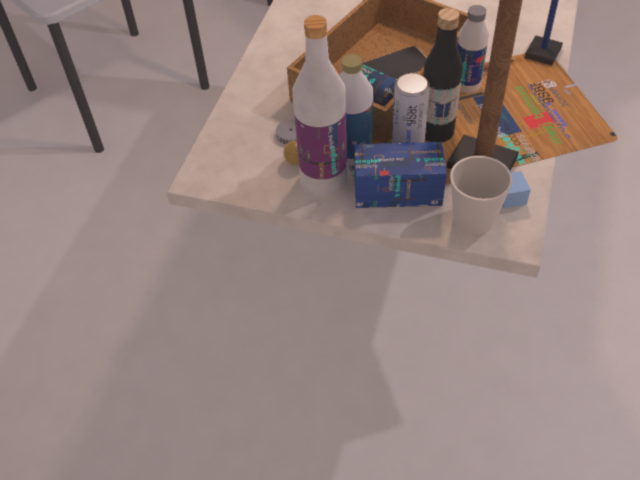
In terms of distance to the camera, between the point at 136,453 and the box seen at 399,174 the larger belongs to the point at 136,453.
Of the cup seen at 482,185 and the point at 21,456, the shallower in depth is the cup seen at 482,185.
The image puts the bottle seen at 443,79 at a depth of 117.6 cm.
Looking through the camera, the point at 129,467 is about 158.5 cm away.
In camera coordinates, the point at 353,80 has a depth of 113.9 cm.
